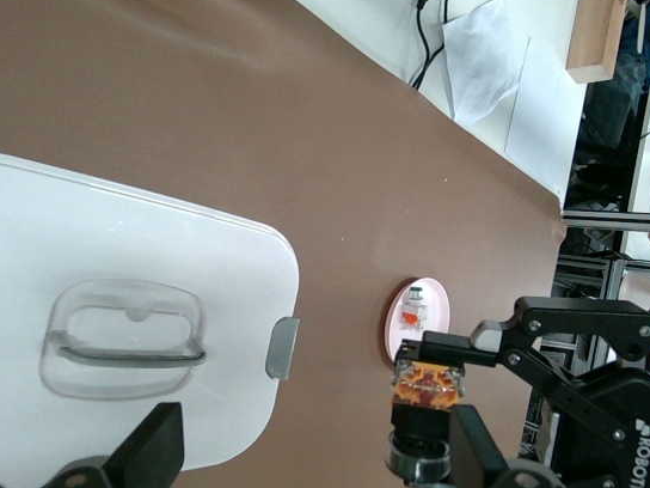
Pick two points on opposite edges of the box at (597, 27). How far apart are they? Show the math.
True size: about 12.2 cm
Edge pixels: (575, 23), (620, 32)
Size in pixels = sqrt((620 - 575)^2 + (32 - 23)^2) = 46 px
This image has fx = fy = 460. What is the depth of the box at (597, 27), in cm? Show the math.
Depth = focal length * true size / size in pixels = 460 * 12.2 / 46 = 122.0 cm
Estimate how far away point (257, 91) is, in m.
0.60
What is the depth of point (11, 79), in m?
0.42
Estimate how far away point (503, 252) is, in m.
1.10
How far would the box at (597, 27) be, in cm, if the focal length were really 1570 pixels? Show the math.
Depth = focal length * true size / size in pixels = 1570 * 12.2 / 46 = 416.4 cm
